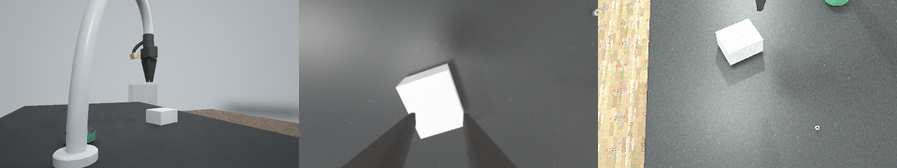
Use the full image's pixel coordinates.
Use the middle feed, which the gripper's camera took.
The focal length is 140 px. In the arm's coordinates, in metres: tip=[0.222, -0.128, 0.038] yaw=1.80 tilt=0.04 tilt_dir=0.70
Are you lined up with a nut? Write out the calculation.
Nut: pixel (595, 12)
Going straight down, the gripper lands at: (442, 77)
Error right in the picture ~ 0.263 m
Error up in the picture ~ 0.104 m
Picture right, in the arm's axes = (cos(yaw), sin(yaw)) = (cos(1.80), sin(1.80)) = (-0.227, 0.974)
Picture up, in the arm's axes = (-sin(yaw), cos(yaw)) = (-0.974, -0.227)
Move = error right * picture right + error up * picture up = 0.263 * (-0.227, 0.974) + 0.104 * (-0.974, -0.227) = (-0.161, 0.233) m
New position = tip + move = (0.222, -0.128) + (-0.161, 0.233) = (0.061, 0.105) m
Length of the move = sqrt((-0.161)**2 + 0.233**2) = 0.283 m
Lined up (within 0.02 m)? 0.283 >= 0.02, so no
